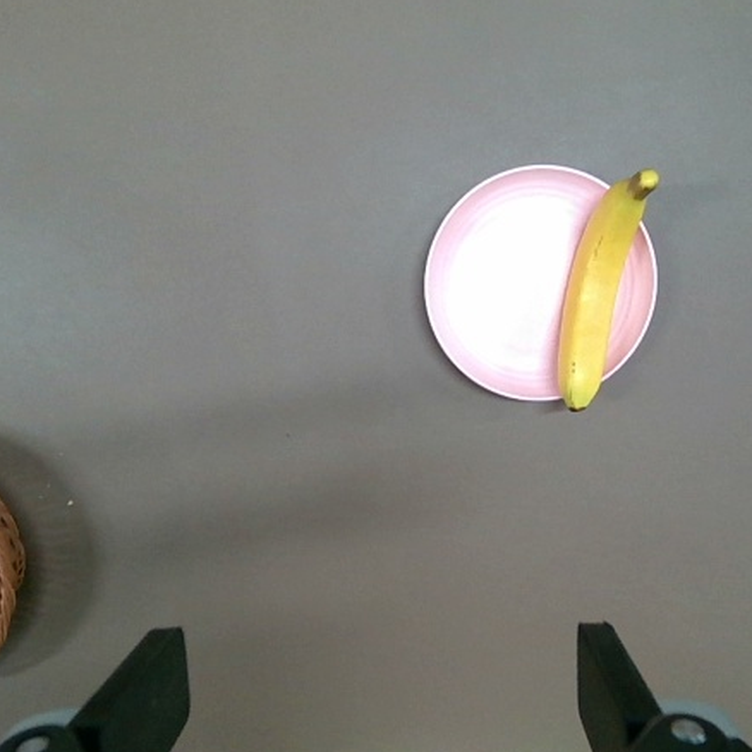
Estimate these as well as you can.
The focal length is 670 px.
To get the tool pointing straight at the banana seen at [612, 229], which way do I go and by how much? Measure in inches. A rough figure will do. 6 inches right / 6 inches up
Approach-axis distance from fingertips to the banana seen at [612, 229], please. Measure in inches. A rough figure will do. 15 inches
